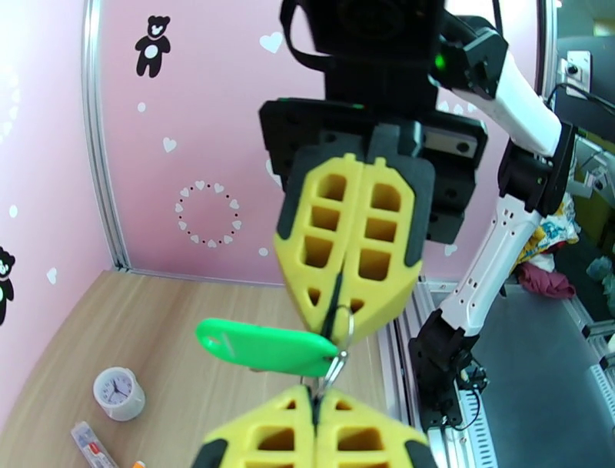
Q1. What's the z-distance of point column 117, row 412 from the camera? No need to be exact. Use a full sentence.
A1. Point column 117, row 412 sits 36 centimeters from the camera.

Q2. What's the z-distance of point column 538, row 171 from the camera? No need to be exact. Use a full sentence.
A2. Point column 538, row 171 sits 31 centimeters from the camera.

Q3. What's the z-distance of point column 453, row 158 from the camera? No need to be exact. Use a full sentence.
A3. Point column 453, row 158 sits 13 centimeters from the camera.

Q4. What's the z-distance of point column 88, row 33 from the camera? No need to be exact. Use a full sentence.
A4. Point column 88, row 33 sits 48 centimeters from the camera.

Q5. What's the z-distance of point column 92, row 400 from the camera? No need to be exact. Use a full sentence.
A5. Point column 92, row 400 sits 40 centimeters from the camera.

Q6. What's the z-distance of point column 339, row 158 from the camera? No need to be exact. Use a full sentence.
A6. Point column 339, row 158 sits 12 centimeters from the camera.

